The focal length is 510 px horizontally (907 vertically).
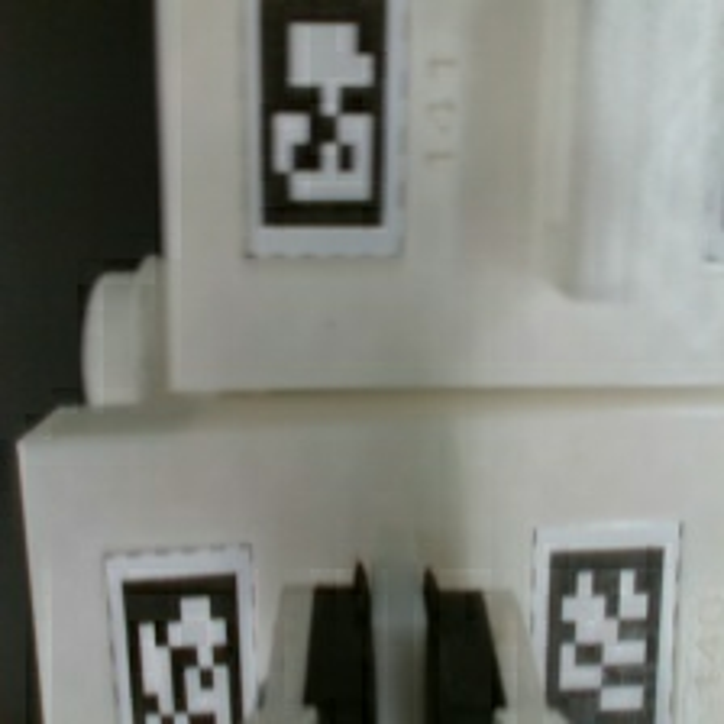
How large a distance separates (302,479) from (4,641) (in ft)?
0.370

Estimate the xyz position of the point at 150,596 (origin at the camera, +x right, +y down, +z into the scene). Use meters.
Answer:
(-0.046, 0.029, 0.110)

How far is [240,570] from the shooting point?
0.358 feet

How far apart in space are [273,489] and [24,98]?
95mm

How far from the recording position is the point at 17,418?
147 mm

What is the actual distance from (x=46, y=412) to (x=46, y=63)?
54 millimetres

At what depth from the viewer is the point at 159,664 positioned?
0.111 metres

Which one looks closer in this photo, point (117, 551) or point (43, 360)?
point (117, 551)

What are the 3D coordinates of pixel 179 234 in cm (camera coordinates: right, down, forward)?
(-4.0, -1.5, 10.9)

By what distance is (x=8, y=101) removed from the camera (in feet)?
0.449

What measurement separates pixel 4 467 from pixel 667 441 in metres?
0.173

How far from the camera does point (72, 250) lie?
0.141 meters

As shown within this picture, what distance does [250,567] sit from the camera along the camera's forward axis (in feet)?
0.357

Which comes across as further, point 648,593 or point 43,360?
point 43,360

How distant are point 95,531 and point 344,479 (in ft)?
0.173

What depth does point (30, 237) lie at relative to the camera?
0.141 meters

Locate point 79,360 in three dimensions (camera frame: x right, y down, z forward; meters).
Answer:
(-0.081, 0.001, 0.145)

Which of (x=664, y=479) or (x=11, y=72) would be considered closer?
(x=664, y=479)

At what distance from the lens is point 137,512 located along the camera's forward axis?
10.8 centimetres

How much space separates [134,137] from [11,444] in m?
0.063

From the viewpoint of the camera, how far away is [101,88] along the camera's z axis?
0.136 metres
